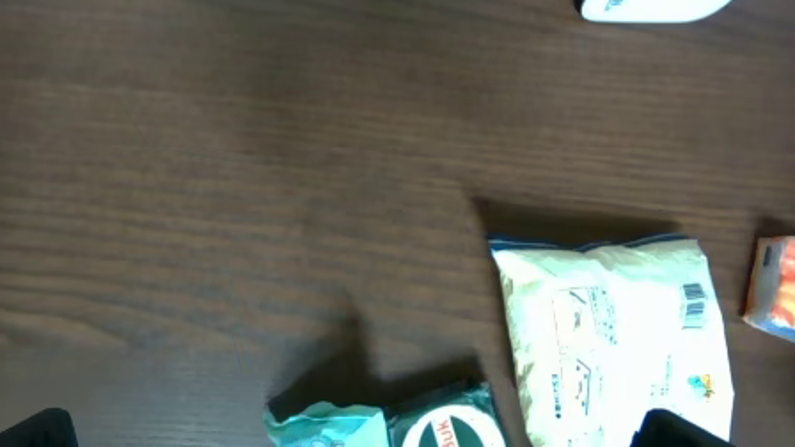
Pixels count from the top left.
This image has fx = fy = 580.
Input: Would turning the camera left swing it away from or toward the barcode at x=691, y=290?
A. toward B. away from
Output: B
Input: To put the barcode at x=691, y=290 at the image centre by turning the camera, should the camera turn right or left?
A. left B. right
Output: B
